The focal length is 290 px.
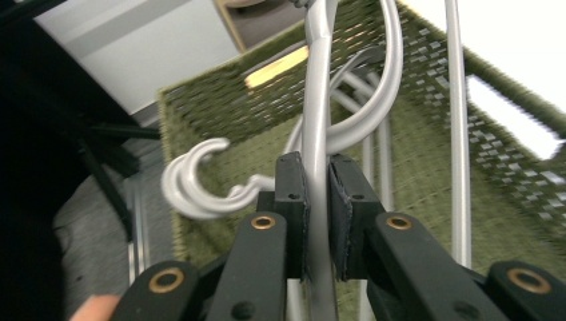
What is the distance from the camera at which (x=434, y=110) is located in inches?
11.57

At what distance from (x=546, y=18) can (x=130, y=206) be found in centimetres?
129.7

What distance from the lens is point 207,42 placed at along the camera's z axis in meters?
1.311

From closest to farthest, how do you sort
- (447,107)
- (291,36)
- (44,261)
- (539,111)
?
1. (539,111)
2. (447,107)
3. (291,36)
4. (44,261)

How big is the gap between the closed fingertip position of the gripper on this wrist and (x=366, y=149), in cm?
21.8

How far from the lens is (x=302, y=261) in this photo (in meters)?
0.080

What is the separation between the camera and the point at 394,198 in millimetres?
282

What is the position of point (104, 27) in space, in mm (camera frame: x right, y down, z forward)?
(-687, -512, 1109)

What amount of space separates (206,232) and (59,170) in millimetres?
1141

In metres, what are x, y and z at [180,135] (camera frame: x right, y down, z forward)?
(-0.103, -0.024, 0.293)

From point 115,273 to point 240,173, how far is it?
94.6 cm

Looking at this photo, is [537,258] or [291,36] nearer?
[537,258]

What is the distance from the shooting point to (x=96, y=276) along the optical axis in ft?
3.406

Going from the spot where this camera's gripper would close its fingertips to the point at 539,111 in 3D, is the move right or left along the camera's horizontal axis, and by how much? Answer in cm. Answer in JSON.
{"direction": "right", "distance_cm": 14.5}

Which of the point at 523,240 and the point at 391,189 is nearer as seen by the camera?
the point at 523,240

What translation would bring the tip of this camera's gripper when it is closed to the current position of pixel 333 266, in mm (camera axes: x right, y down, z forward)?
(5, 27, -22)

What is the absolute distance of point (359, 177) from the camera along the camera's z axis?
0.295ft

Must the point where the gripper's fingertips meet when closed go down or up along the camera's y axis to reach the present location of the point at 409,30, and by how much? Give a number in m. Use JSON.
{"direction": "up", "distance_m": 0.127}

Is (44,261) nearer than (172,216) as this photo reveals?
No

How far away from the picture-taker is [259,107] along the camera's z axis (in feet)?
1.158

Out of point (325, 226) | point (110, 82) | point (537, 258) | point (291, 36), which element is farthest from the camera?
point (110, 82)

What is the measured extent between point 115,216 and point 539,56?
1331mm

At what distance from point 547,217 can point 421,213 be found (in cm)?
8.8

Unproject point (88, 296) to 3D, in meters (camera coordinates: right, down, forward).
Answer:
(-0.678, 0.478, 1.003)

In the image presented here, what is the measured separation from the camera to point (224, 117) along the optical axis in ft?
1.140

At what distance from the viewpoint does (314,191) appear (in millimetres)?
93

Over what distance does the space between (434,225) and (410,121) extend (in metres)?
0.121
